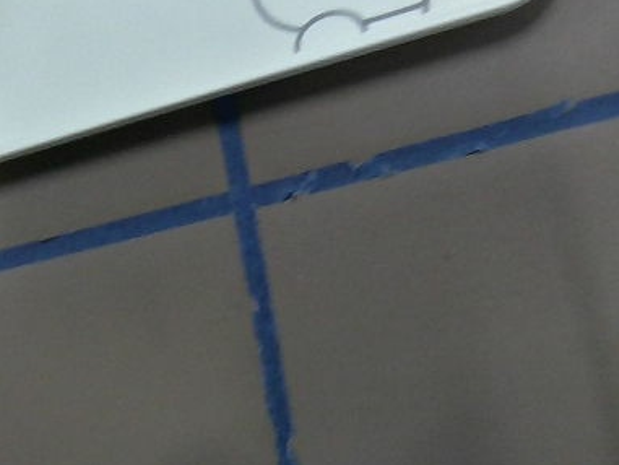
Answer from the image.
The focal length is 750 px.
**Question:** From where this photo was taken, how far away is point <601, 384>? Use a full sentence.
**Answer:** From the lens, point <601, 384> is about 11.1 inches away.

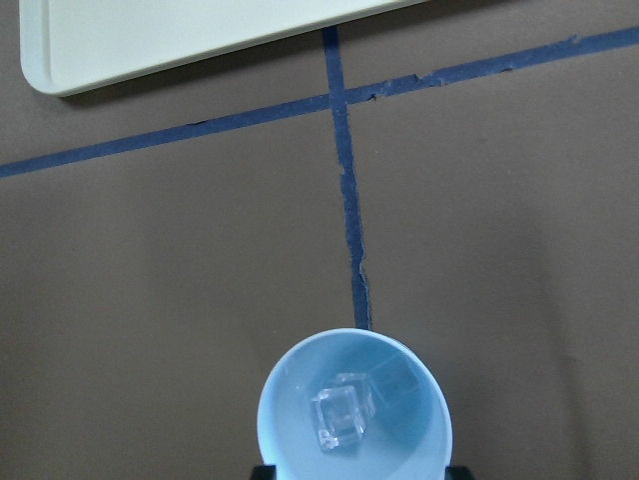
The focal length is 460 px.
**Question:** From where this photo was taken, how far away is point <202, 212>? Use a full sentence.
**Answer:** From the lens, point <202, 212> is about 11.7 inches away.

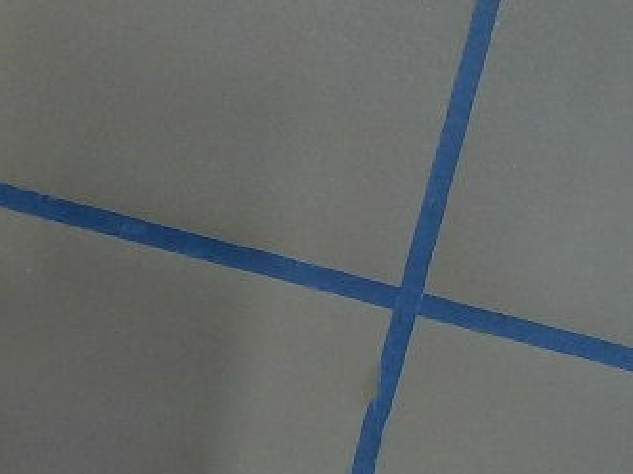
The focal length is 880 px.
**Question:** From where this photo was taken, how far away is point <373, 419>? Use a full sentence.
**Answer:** From the lens, point <373, 419> is about 14.9 inches away.

